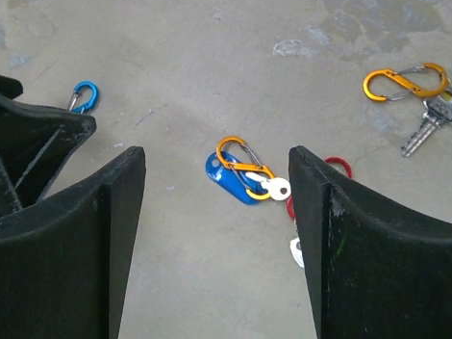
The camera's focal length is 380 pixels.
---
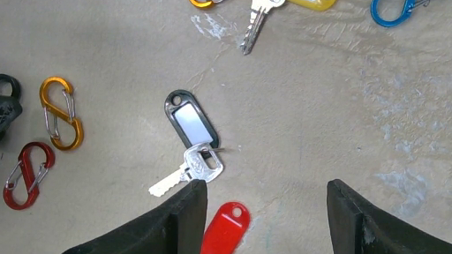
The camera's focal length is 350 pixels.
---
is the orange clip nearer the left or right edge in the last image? left
